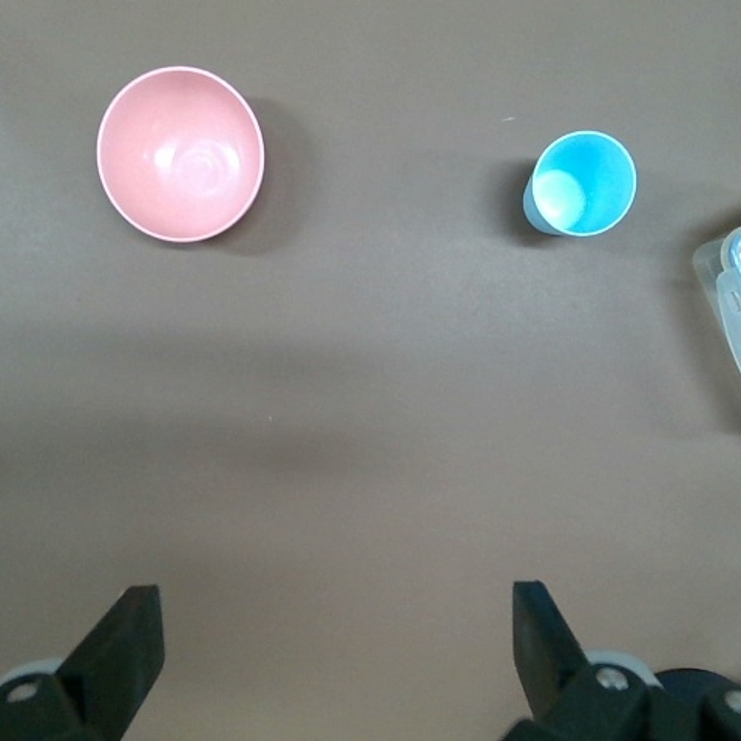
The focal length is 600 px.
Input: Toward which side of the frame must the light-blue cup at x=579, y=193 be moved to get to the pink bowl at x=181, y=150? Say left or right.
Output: Left
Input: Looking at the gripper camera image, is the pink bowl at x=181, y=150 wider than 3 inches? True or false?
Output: True
